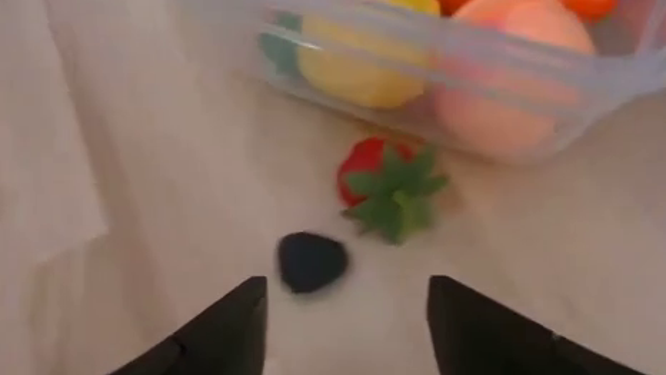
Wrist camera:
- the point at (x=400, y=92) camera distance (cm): 17.6
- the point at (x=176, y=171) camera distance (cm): 21.1
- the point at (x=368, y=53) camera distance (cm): 16.2
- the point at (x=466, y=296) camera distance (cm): 9.3
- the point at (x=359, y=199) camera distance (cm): 18.3
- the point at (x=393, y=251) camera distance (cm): 18.6
